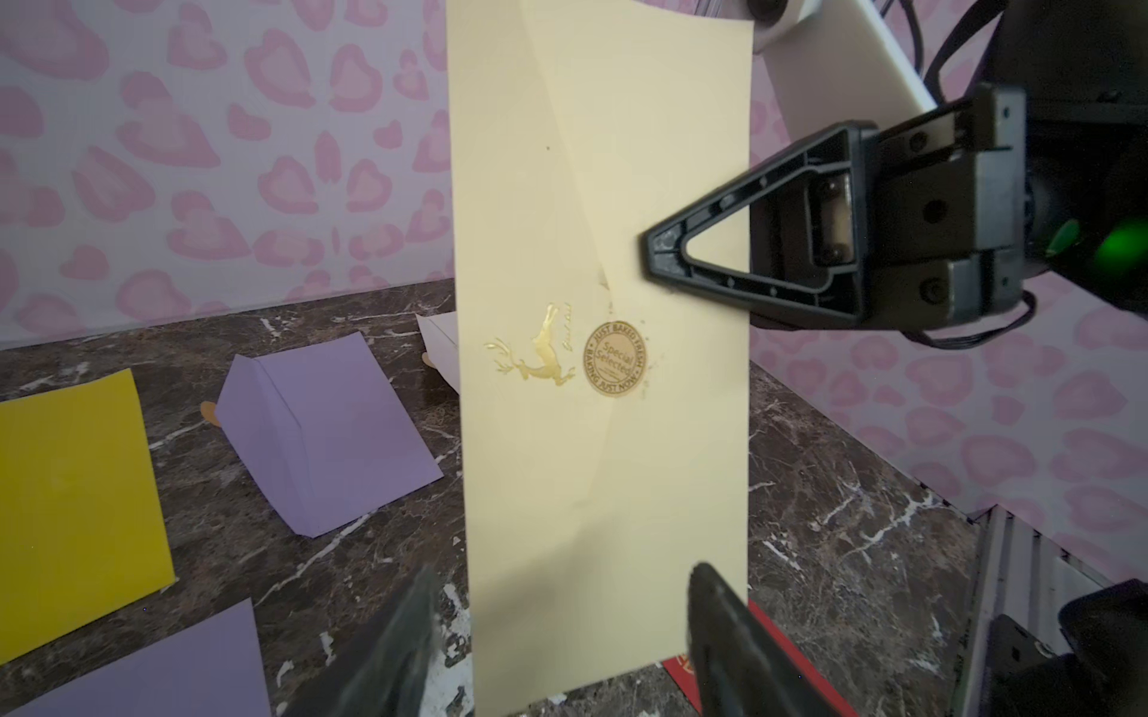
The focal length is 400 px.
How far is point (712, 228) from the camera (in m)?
0.142
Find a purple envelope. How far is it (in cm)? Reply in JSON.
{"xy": [193, 676], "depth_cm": 24.1}
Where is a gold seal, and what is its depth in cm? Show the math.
Location: (611, 357)
Edge pixels: (615, 321), (615, 396)
Size in pixels = 396 − 321 = 75 px
Real size ≈ 2.4 cm
Depth = focal length × real size ÷ size in pixels = 400 × 2.4 ÷ 75 = 12.8 cm
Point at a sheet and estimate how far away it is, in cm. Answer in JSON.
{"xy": [85, 556], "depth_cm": 26.7}
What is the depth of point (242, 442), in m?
0.327
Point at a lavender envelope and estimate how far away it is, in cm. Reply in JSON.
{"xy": [320, 431], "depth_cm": 38.0}
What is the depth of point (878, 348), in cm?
63.3
